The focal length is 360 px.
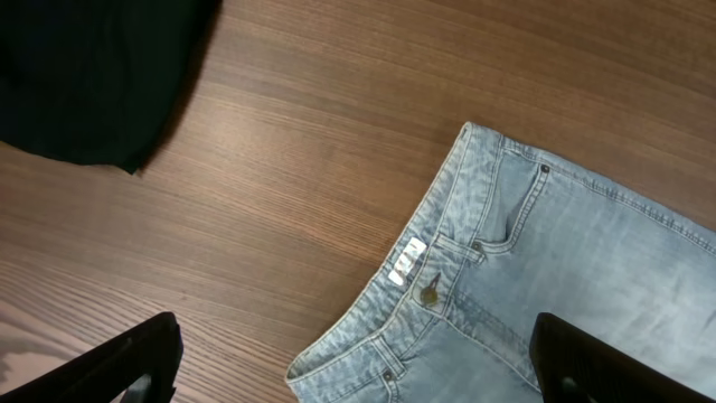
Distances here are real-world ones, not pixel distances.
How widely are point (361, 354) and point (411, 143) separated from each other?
0.736 feet

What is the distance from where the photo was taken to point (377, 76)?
381 mm

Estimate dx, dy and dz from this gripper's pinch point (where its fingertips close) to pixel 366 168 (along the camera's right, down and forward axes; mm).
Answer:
(9, -69, 287)

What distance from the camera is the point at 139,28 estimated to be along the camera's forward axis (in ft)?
1.173

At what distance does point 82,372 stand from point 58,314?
0.431m

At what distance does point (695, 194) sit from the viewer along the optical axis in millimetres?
382

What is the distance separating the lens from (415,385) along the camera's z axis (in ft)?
1.190

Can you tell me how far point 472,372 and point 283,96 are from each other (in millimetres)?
349

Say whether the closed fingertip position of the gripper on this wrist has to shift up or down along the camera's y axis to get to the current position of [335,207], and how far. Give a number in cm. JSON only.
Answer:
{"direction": "up", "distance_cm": 2.8}

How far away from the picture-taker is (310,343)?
0.386 meters

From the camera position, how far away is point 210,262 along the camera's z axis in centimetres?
38.4

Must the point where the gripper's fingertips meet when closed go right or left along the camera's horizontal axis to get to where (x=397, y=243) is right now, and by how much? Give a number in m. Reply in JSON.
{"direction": "right", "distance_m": 0.042}

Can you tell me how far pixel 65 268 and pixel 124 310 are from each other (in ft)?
0.256

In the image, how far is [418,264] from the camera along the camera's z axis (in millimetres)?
385

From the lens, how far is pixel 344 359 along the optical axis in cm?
37.6

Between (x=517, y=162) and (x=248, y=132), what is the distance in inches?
11.19

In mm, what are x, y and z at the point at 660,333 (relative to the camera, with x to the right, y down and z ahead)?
(324, 140, 385)

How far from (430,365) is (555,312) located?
0.147 m

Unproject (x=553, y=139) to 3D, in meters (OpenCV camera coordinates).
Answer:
(0.206, -0.067, 0.381)

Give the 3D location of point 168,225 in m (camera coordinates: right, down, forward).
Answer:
(-0.202, 0.025, 0.384)

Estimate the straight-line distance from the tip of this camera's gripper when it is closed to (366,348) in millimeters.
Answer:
303

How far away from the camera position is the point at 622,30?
1.241ft
